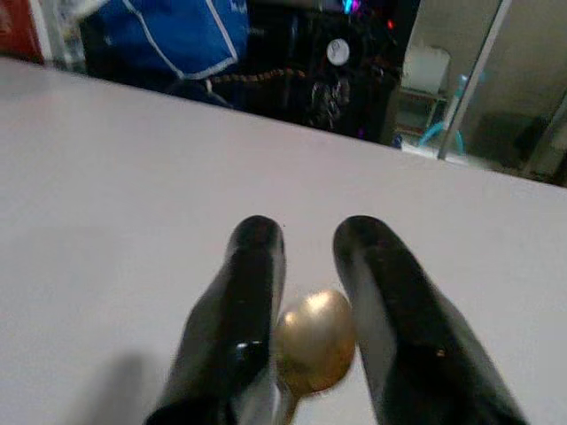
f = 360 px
**For this image, is pixel (97, 26) less than 98 centimetres away from the camera?
Options: No | Yes**
Yes

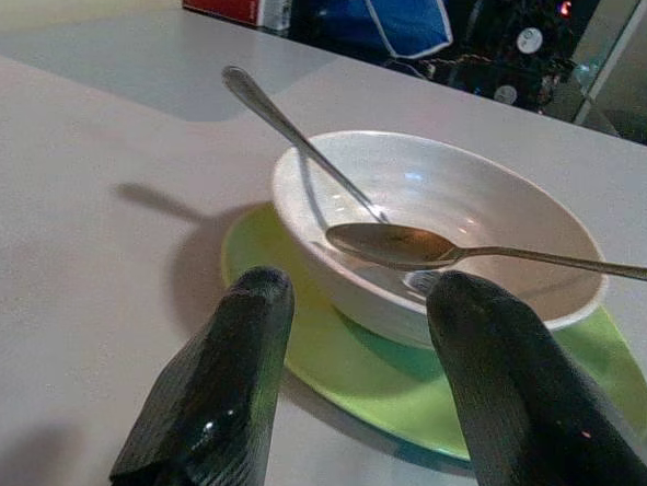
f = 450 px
**For this image, is pixel (293, 418) less than 43 centimetres away from the camera?
Options: Yes | No**
Yes

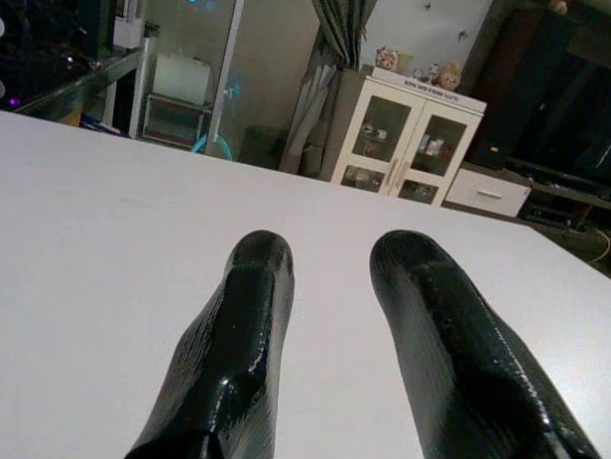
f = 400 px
**For this image, is pixel (54, 384) less than 30 centimetres away from the camera?
Options: No | Yes**
Yes

